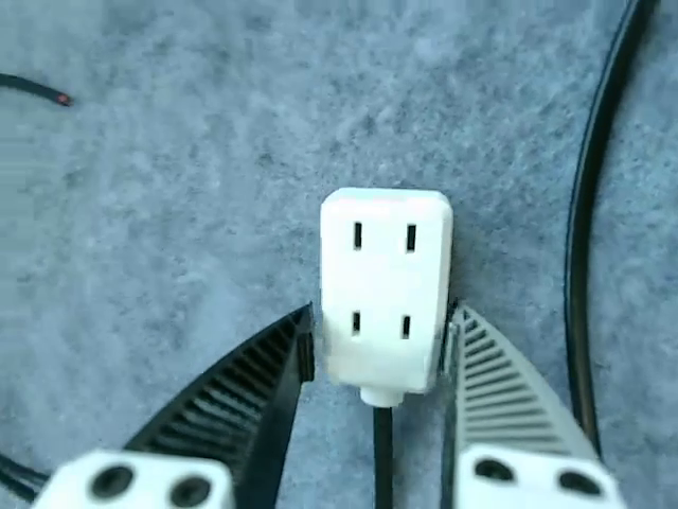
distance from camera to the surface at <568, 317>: 11.8 cm
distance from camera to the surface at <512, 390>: 9.3 cm
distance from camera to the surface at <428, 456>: 13.7 cm
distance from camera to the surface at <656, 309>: 11.4 cm
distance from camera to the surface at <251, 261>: 14.0 cm
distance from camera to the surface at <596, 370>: 12.0 cm
